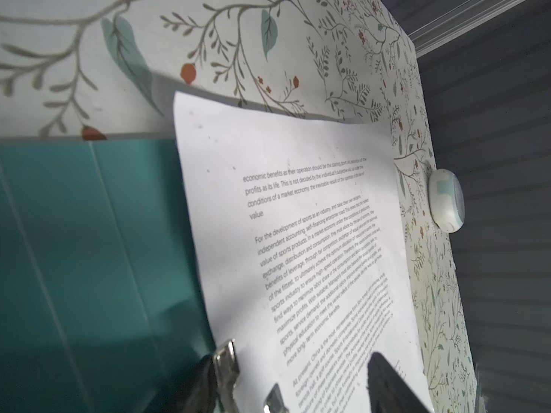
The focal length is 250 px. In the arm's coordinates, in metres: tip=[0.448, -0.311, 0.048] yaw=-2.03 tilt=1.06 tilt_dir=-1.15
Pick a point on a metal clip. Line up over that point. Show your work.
Metal clip: at (227, 368)
Going straight down, the gripper lands at: (246, 359)
Gap right in the picture ~ -0.011 m
Gap up in the picture ~ -0.001 m
Picture right, in the arm's axes = (cos(yaw), sin(yaw)) = (cos(-2.03), sin(-2.03)) = (-0.443, -0.896)
Picture up, in the arm's axes = (-sin(yaw), cos(yaw)) = (0.896, -0.443)
Move = gap right * picture right + gap up * picture up = -0.011 * (-0.443, -0.896) + (-0.001) * (0.896, -0.443) = (0.004, 0.010) m
Target = tip + move = (0.448, -0.311) + (0.004, 0.010) = (0.452, -0.301) m
Distance to move = sqrt(0.004**2 + 0.010**2) = 0.011 m
Lined up to begin with (within 0.02 m)? 0.011 < 0.02, so yes
